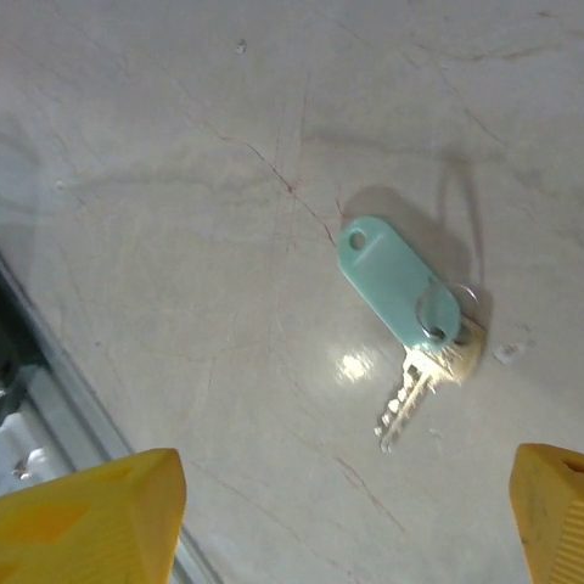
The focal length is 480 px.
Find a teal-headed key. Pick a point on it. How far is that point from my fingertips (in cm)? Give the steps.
Where the fingertips would meet: pixel (346, 474), depth: about 9.3 cm
Teal-headed key: pixel (377, 262), depth: about 15.0 cm
Ahead = object depth - fingertip depth = 15.0 - 9.3 = 5.7 cm
Right of the fingertips: about 1.1 cm
Down from the fingertips: about -4.5 cm
Distance = sqrt(ahead^2 + right^2 + down^2) = sqrt(5.7^2 + 1.1^2 + (-4.5)^2) = 7.3 cm
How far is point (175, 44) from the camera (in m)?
0.18
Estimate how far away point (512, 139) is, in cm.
12.8
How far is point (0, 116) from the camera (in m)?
0.25
